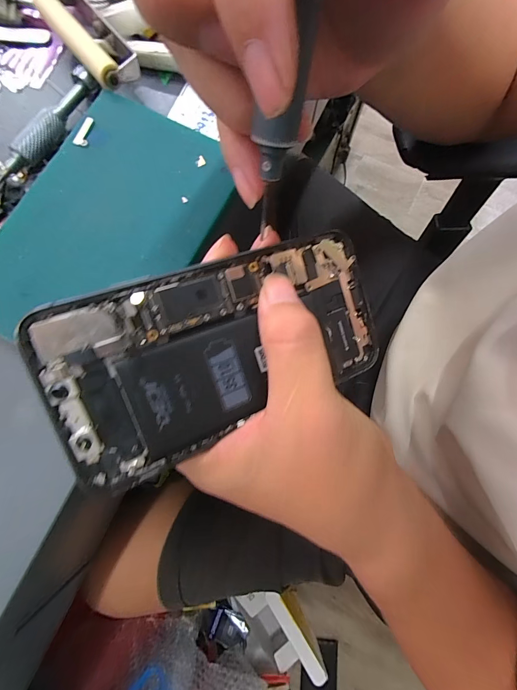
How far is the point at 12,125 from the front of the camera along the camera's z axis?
0.213m

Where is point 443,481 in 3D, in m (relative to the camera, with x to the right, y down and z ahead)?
(0.164, 0.121, 0.274)

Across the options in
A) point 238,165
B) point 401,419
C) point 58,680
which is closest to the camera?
point 238,165

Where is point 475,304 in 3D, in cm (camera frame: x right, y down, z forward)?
(18.5, -3.5, 26.4)

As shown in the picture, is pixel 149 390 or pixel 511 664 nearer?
pixel 149 390

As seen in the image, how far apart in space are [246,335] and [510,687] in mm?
275

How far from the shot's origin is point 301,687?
0.762 m

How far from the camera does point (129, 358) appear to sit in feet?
0.396

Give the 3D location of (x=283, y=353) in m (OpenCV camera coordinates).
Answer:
(0.009, 0.003, 0.115)

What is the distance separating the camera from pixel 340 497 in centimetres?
11.9

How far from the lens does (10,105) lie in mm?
216

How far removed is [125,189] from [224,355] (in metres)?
0.132

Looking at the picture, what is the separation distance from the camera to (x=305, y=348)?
0.113 meters

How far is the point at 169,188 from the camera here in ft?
0.622

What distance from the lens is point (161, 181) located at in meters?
0.190

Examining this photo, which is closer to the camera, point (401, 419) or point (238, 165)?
point (238, 165)

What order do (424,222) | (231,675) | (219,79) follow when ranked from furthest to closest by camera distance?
(424,222) → (231,675) → (219,79)

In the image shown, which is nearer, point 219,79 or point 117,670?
point 219,79

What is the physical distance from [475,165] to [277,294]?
37.2cm

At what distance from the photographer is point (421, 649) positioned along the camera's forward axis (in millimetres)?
187

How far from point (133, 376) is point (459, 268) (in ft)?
0.911

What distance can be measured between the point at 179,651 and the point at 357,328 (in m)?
0.690

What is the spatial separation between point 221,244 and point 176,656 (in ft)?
2.352
